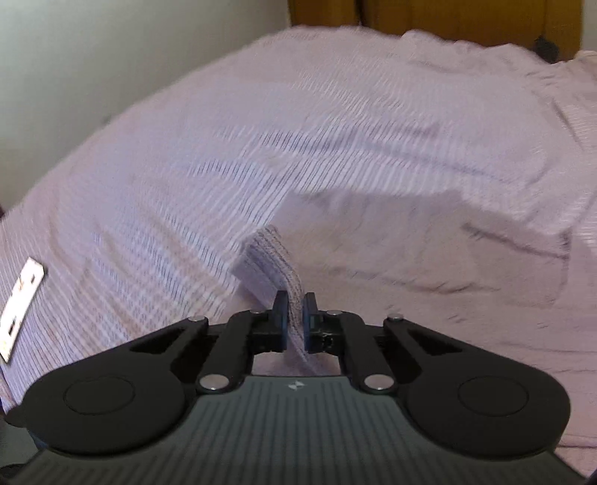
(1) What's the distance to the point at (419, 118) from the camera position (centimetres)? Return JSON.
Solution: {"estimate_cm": 38.8}
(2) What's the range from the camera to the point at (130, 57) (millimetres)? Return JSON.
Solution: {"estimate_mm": 1256}
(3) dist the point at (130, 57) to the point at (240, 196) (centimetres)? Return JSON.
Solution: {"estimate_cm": 177.8}
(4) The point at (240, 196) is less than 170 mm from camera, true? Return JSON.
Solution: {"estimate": false}
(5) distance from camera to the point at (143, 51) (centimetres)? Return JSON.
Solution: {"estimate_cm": 131.6}
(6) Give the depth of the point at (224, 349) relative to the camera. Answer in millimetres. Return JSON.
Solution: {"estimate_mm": 72}
